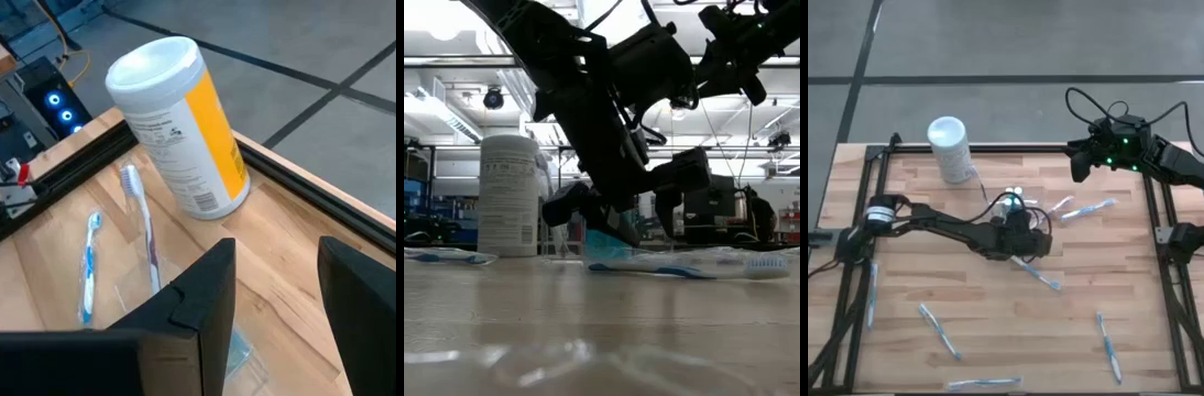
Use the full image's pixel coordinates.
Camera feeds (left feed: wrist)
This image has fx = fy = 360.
How far left or right should I steer the arm to line up with the yellow label at [217, 132]?
A) 5 centimeters right B) 5 centimeters left
B

Approach-axis distance from fingertips to the yellow label at [217, 132], please.
A) 32 centimeters B) 18 centimeters
A

